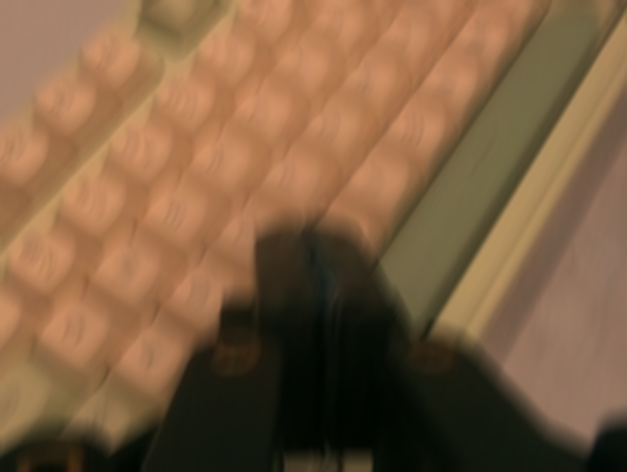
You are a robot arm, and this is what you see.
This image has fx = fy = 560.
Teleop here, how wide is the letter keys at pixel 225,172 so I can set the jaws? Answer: Approx. 0.6 inches
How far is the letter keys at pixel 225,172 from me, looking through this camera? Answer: Approx. 5.6 inches
